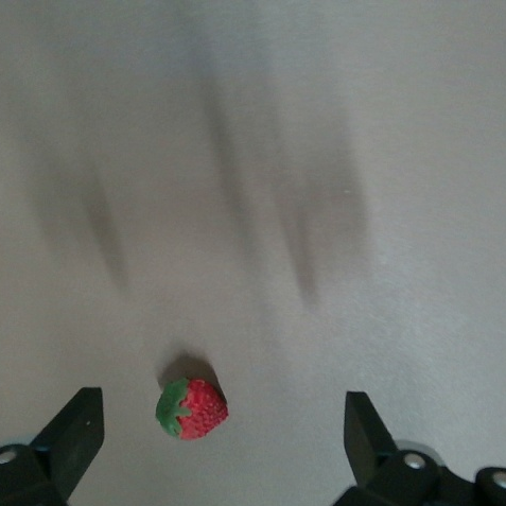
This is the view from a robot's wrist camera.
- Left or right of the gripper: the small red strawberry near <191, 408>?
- Left
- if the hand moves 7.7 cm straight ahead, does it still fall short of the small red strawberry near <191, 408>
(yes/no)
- No
